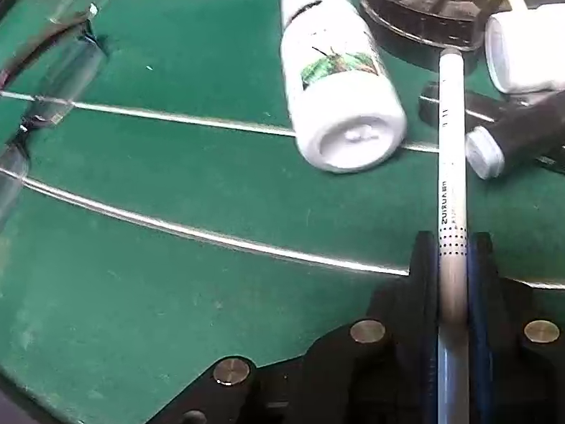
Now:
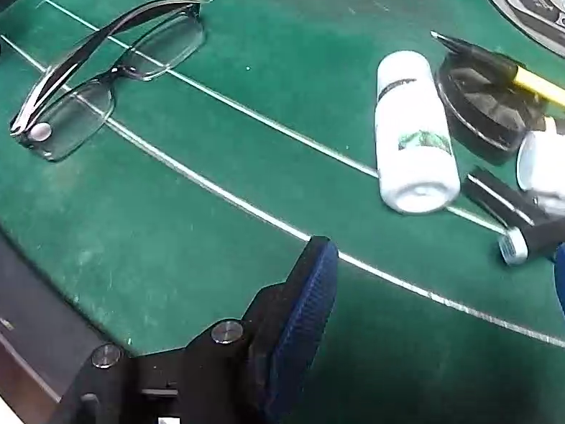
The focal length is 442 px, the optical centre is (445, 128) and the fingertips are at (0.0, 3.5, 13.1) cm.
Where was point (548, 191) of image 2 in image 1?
[536, 85]
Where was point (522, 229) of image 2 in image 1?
[489, 127]
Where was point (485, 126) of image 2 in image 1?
[429, 28]
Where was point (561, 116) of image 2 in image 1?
out of view
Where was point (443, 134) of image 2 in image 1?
[363, 51]
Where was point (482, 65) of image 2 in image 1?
out of view
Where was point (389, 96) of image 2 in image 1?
[291, 30]
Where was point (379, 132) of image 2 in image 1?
[288, 79]
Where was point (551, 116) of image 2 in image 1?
out of view
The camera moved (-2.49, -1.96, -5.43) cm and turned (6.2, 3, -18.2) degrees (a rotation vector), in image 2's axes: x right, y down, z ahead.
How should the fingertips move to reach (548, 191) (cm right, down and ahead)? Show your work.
In image 1: (536, 85)
Lens distortion: small
Without the rotation = (536, 85) rotated by (-6.2, -3, 18.2) degrees = (514, 159)
Shift in x = 514 - 548 = -34 px
Pixels from centre = 514 - 445 = 69 px
Depth = (focal length * move right - pixels from centre * move ahead) / shift = (442 * (-2.49) - 69 * (-5.43)) / (-34) = (-1100.58 - (-374.67)) / (-34) = -725.91 / (-34) = 21.4 cm
Right of the camera ~ 5.1 cm
Down from the camera ~ 3.1 cm
Offset = (right, down, depth) - fingertips = (5.1, 3.1, 21.4) - (0.0, 3.5, 13.1) = (5.1, -0.4, 8.3) cm
Would closing now pinch that exact spot? no
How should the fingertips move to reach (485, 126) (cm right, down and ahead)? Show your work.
In image 1: (429, 28)
Lens distortion: small
Without the rotation = (429, 28) rotated by (-6.2, -3, 18.2) degrees = (431, 73)
Shift in x = 431 - 485 = -54 px
Pixels from centre = 431 - 445 = -14 px
Depth = (focal length * move right - pixels from centre * move ahead) / shift = (442 * (-2.49) - (-14) * (-5.43)) / (-54) = (-1100.58 - 76.02) / (-54) = -1176.6 / (-54) = 21.8 cm
Right of the camera = (x - centre x) * depth / focal length = (485 - 445) * 21.8 / 442 = 2.0 cm
Down from the camera = (y - centre y) * depth / focal length = (126 - 128) * 21.8 / 442 = -0.1 cm
Offset = (right, down, depth) - fingertips = (2.0, -0.1, 21.8) - (0.0, 3.5, 13.1) = (2.0, -3.6, 8.7) cm
Would closing now pinch that exact spot? no
